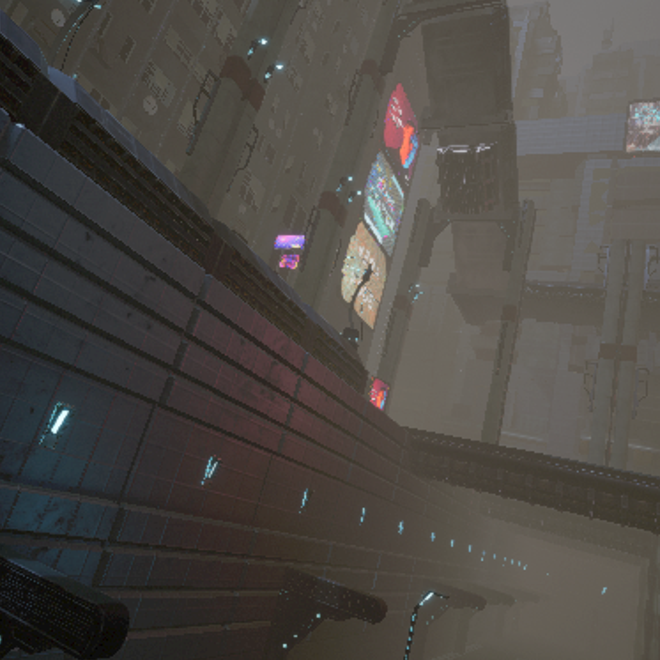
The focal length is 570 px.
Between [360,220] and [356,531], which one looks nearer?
[356,531]

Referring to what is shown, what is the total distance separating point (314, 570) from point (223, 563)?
6.22 m

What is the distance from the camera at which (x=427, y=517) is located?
114 feet

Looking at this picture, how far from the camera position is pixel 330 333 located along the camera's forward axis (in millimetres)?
22682

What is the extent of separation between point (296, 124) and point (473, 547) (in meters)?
36.0

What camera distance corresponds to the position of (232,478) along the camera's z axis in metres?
17.1

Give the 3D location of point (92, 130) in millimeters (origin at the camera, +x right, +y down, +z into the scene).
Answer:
(-5104, -4321, 11841)

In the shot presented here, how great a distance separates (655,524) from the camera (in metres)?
25.3

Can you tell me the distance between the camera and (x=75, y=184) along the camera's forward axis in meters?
10.9

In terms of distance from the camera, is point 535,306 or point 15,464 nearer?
point 15,464

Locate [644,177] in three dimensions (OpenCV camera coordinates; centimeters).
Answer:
(3108, -1517, 5611)

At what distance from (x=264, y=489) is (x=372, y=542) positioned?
11009 millimetres

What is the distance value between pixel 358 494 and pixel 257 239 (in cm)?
1689

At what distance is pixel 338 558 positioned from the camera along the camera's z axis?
23867 millimetres

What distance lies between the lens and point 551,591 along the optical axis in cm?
7644

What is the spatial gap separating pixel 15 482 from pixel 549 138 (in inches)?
2665

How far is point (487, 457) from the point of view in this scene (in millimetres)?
28542

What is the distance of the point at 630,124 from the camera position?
62.0m

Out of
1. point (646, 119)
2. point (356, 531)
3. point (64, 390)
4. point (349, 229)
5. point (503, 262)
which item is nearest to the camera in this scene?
point (64, 390)

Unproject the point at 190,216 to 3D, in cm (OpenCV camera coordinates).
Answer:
(-371, -303, 1476)

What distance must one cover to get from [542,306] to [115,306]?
129ft

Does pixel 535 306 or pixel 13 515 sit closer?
pixel 13 515

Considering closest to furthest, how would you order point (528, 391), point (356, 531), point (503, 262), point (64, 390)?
1. point (64, 390)
2. point (356, 531)
3. point (503, 262)
4. point (528, 391)
